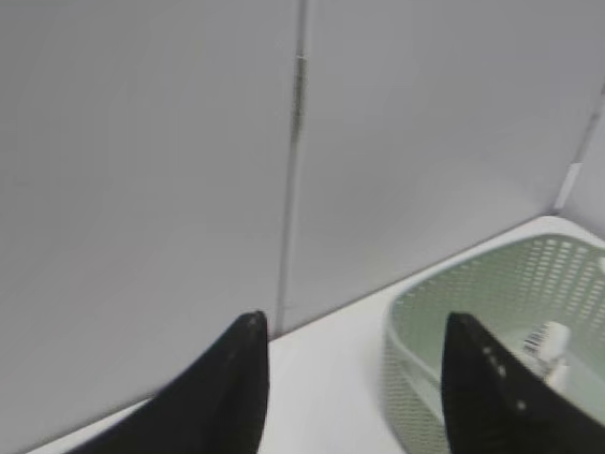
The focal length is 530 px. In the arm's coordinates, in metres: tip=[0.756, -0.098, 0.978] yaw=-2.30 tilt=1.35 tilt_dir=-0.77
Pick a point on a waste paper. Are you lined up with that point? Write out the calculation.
Waste paper: pixel (547, 345)
Spot straight below the gripper: below the image
Offset right in the image: about 0.191 m
Offset up in the image: about 0.204 m
Image right, in the arm's axes = (cos(yaw), sin(yaw)) = (cos(-2.30), sin(-2.30)) = (-0.666, -0.746)
Image up, in the arm's axes = (-sin(yaw), cos(yaw)) = (0.746, -0.666)
Move = offset right * image right + offset up * image up = 0.191 * (-0.666, -0.746) + 0.204 * (0.746, -0.666) = (0.025, -0.278) m
New position = tip + move = (0.756, -0.098) + (0.025, -0.278) = (0.781, -0.376) m
Distance to move = sqrt(0.025^2 + (-0.278)^2) = 0.279 m
Lined up (within 0.02 m)? 0.279 >= 0.02, so no
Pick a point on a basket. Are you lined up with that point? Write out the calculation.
Basket: pixel (493, 282)
Spot straight below the gripper: below the image
Offset right in the image: about 0.144 m
Offset up in the image: about 0.233 m
Image right, in the arm's axes = (cos(yaw), sin(yaw)) = (cos(-2.30), sin(-2.30)) = (-0.666, -0.746)
Image up, in the arm's axes = (-sin(yaw), cos(yaw)) = (0.746, -0.666)
Move = offset right * image right + offset up * image up = 0.144 * (-0.666, -0.746) + 0.233 * (0.746, -0.666) = (0.078, -0.263) m
New position = tip + move = (0.756, -0.098) + (0.078, -0.263) = (0.834, -0.361) m
Distance to move = sqrt(0.078^2 + (-0.263)^2) = 0.274 m
Lined up (within 0.02 m)? 0.274 >= 0.02, so no
